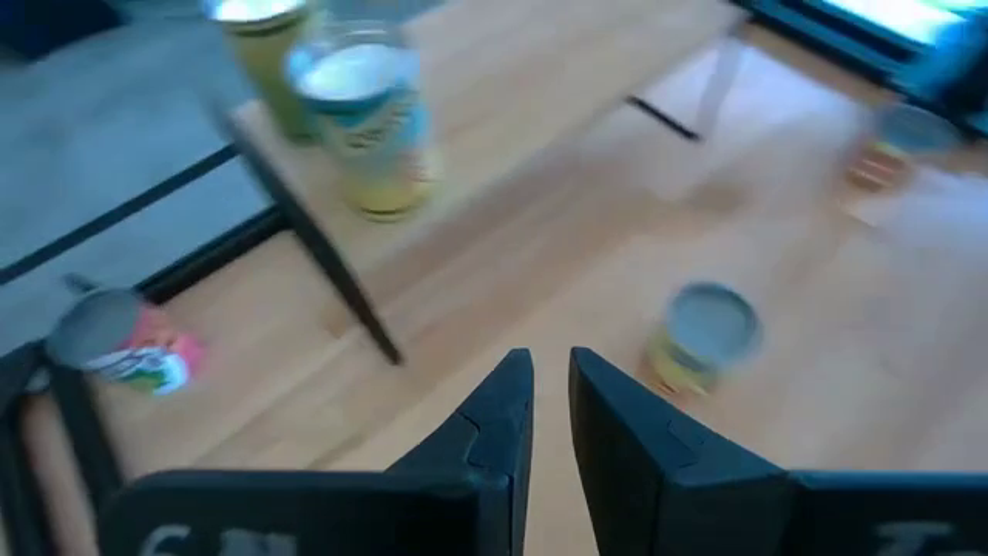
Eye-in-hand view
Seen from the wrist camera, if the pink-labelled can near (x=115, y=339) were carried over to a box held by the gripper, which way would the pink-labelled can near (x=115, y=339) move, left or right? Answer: Right.
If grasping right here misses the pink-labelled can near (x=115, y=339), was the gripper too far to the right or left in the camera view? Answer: Right.
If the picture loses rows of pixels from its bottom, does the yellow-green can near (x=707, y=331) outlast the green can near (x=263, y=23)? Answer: No.
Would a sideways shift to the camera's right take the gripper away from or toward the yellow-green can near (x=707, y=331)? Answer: Toward.
